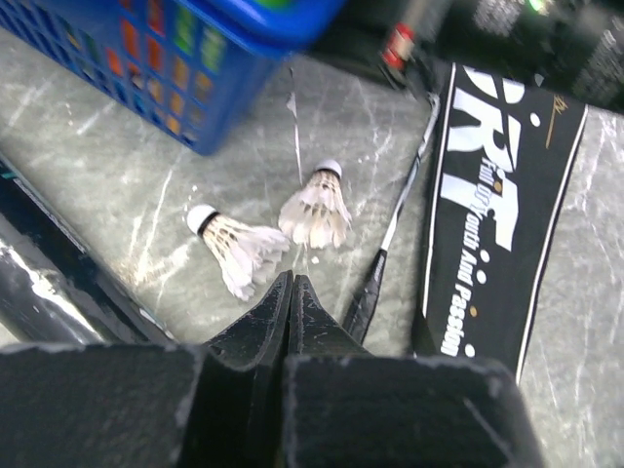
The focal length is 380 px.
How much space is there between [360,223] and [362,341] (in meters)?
0.117

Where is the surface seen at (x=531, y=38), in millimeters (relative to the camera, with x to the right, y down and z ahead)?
(109, -97, 185)

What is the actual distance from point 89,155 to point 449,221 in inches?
13.41

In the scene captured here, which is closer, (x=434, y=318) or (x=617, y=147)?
(x=434, y=318)

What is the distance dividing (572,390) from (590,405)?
0.031 metres

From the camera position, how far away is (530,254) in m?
0.424

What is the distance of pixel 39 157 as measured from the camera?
29.8cm

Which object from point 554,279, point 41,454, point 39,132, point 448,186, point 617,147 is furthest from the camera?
point 617,147

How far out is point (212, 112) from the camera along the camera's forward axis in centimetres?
25.3

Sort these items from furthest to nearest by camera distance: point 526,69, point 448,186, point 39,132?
point 448,186 > point 39,132 > point 526,69

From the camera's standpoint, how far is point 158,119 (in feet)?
1.022

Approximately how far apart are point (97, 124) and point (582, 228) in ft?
1.931

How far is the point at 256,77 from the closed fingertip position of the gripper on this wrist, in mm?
136

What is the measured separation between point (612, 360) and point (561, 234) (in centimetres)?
17.0

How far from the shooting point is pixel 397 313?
381 mm

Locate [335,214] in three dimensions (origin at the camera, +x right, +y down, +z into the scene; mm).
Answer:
(21, -19, 325)

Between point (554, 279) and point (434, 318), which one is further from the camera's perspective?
point (554, 279)

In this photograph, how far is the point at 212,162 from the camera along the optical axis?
348 mm

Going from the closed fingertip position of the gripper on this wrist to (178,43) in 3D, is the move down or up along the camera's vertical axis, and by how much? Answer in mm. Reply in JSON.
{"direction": "up", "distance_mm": 120}

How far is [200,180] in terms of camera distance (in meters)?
0.340

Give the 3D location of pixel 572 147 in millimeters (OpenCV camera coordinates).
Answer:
(346, -117, 499)

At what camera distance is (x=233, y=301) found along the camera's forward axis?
0.327 metres

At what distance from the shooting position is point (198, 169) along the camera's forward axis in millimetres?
342

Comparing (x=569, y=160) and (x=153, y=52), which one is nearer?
(x=153, y=52)

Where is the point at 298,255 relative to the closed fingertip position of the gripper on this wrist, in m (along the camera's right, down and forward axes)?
(-0.005, 0.000, 0.208)

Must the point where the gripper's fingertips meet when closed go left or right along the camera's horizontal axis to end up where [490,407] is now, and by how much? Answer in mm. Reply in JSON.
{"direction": "right", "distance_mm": 21}

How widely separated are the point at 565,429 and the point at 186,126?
50.6 cm
